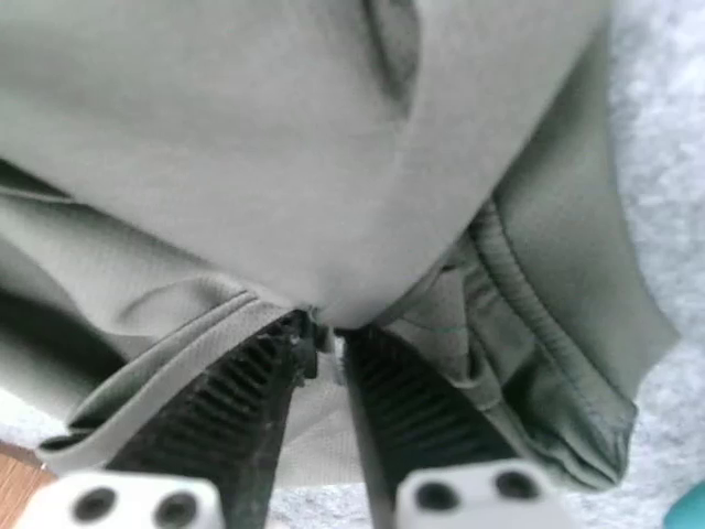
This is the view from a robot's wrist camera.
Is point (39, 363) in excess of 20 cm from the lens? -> No
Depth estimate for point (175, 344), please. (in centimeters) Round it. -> 13
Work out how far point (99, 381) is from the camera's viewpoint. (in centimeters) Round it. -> 15
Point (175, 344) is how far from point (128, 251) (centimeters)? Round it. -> 3
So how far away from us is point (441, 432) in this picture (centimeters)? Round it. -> 9
